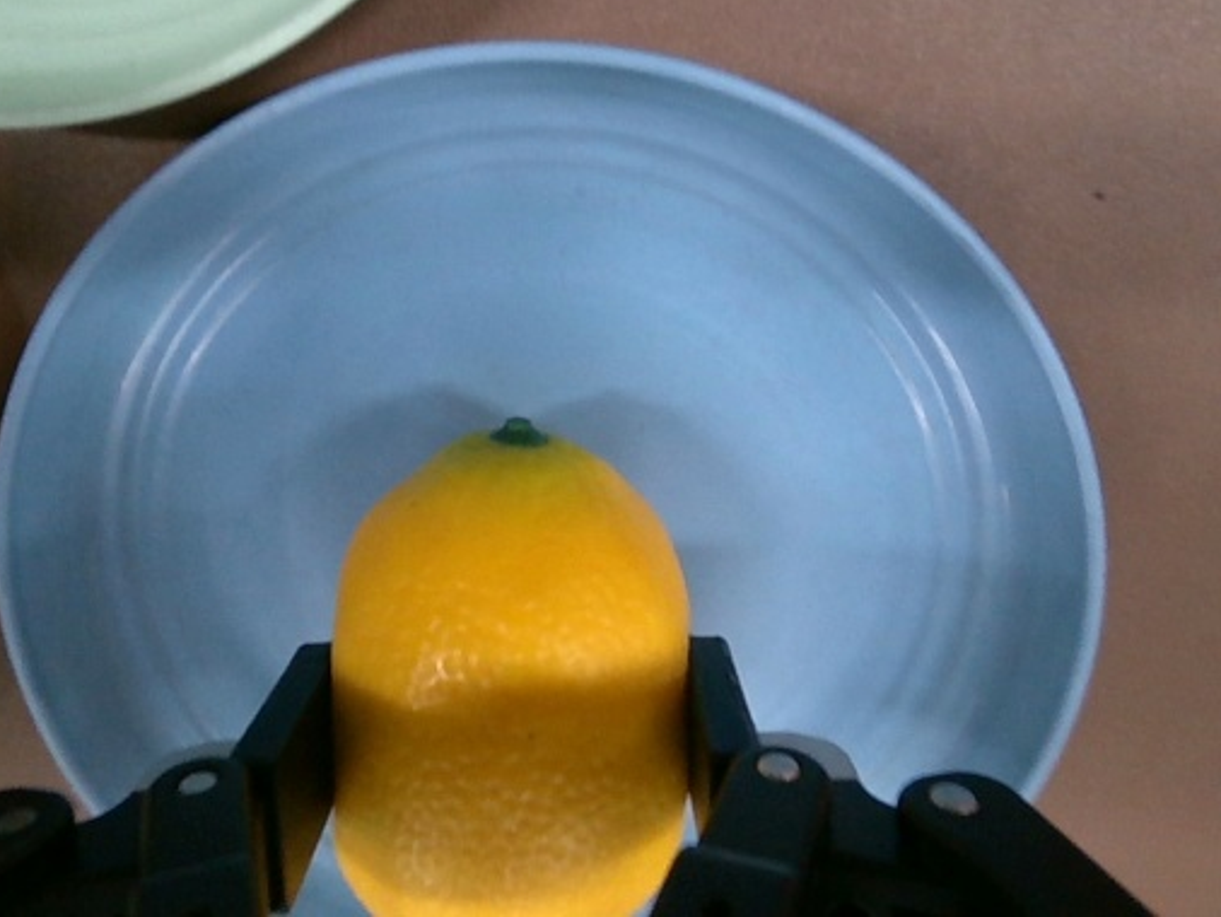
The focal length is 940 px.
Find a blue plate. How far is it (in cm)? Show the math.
Pixel: (833, 365)
Edge pixels: (2, 430), (1085, 416)
Apparent span = √((1085 − 2)² + (430 − 416)²) = 1083 px
True span ≈ 18.2 cm
Distance from the camera = focal length × true span / apparent span = 940 × 18.2 / 1083 = 15.8 cm
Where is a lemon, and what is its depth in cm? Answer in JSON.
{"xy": [512, 672], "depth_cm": 12.8}
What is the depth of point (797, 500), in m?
0.177
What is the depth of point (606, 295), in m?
0.168
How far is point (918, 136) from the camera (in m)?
0.164
